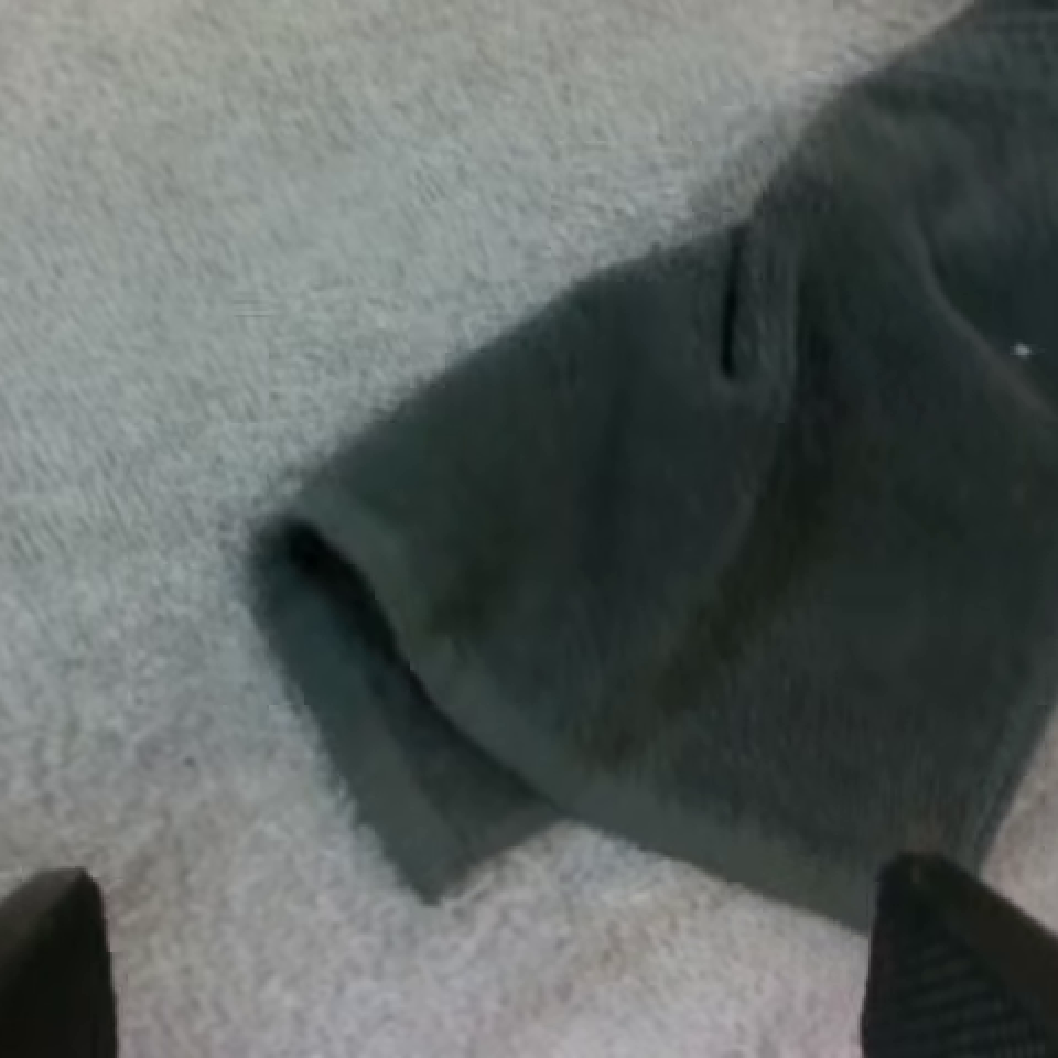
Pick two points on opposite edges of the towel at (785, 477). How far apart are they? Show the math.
Actual size ≈ 14.8 cm
Opposite edges: (633, 263), (1008, 792)
Size in the image = √((1008 − 633)² + (792 − 263)²) = 648 px
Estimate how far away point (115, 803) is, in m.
0.254
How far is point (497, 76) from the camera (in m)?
0.307
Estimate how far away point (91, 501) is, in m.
0.267
